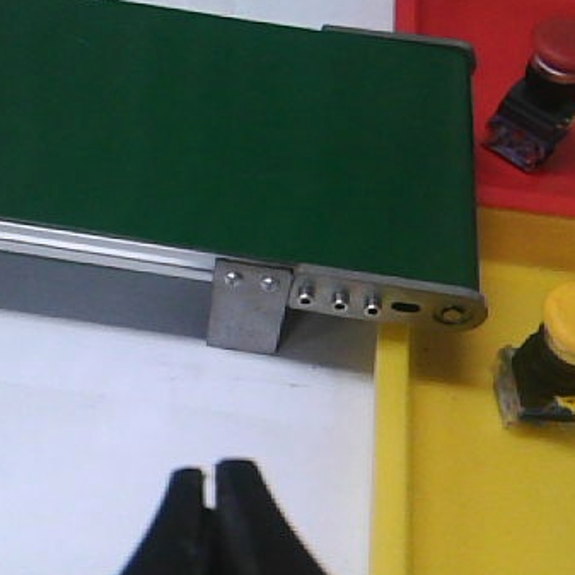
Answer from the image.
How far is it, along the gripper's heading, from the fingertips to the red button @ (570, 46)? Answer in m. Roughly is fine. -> The red button @ (570, 46) is 0.34 meters ahead.
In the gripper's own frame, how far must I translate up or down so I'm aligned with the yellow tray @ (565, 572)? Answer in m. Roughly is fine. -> It's 0.16 meters down in the gripper's frame.
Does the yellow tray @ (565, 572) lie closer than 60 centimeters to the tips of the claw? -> Yes.
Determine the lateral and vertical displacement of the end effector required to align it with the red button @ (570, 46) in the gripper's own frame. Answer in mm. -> Shift 175 millimeters to the right and 42 millimeters up.
